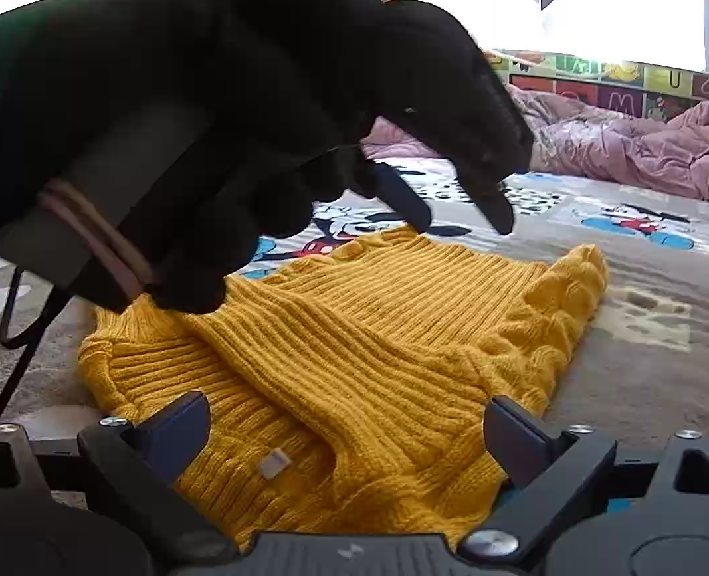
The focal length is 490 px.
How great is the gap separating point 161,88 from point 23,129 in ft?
0.127

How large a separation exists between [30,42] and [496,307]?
320mm

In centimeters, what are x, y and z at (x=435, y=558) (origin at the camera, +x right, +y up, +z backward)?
(1.0, -3.4, -5.5)

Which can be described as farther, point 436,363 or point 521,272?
point 521,272

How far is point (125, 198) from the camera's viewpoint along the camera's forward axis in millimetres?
115

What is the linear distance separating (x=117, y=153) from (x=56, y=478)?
8.0 centimetres

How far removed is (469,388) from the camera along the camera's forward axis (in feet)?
0.697

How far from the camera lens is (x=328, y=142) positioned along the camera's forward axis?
146mm

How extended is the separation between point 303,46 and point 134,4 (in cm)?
5.3

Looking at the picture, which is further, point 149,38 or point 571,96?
point 571,96

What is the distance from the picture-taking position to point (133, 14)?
10.3cm

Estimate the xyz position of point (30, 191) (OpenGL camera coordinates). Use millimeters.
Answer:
(-84, 25, -107)

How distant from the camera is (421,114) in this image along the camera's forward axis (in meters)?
0.171

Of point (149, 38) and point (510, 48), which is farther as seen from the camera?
point (510, 48)

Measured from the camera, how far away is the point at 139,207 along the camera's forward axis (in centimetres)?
11.8

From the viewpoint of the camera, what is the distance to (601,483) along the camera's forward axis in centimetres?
7.6

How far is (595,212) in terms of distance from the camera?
80.5 centimetres

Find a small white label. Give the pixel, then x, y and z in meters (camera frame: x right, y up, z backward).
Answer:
(274, 463), at (-0.030, -0.066, -0.177)
